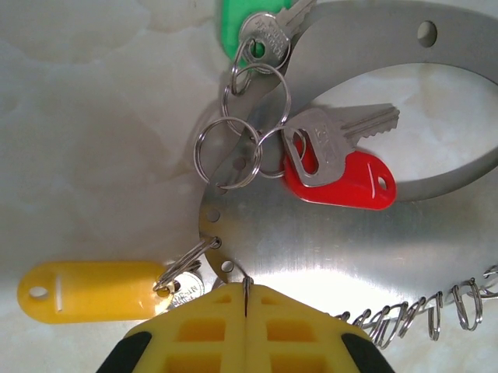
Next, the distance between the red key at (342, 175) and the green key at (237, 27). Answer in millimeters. 61 mm
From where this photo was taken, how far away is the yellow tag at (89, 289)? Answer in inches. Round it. 4 in
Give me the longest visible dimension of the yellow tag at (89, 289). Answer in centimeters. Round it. 5 cm
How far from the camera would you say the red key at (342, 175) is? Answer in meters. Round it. 0.11 m
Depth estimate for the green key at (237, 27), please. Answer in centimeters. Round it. 10 cm
